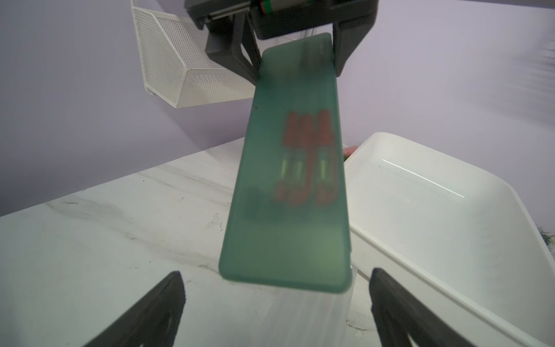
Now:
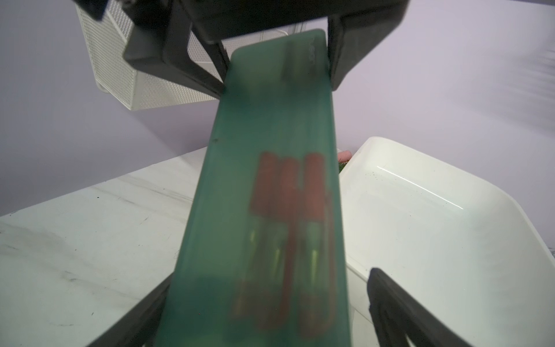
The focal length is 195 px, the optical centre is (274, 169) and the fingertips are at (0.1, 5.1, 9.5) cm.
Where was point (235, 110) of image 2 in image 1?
[267, 89]
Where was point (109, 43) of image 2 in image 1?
[161, 53]
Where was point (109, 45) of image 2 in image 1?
[161, 55]
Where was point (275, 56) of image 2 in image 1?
[295, 53]
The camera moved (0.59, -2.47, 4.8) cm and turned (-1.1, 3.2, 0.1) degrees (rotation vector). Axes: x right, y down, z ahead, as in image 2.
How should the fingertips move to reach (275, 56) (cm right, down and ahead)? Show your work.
Match in image 1: (295, 53)
Lens distortion: small
Without the rotation = (295, 53) rotated by (1.1, -3.2, -0.1) degrees = (284, 48)
Disparity in x = 284 − 275 = 9 px, too small to triangulate
Depth ≈ 12.6 cm
Right of the camera ≈ 0.1 cm
Down from the camera ≈ -6.8 cm
From the fingertips = (right, down, depth) − fingertips = (0.1, -6.8, 12.6) − (0.1, 5.1, 9.5) = (0.0, -11.9, 3.1) cm
Is that point where the fingertips would close? no
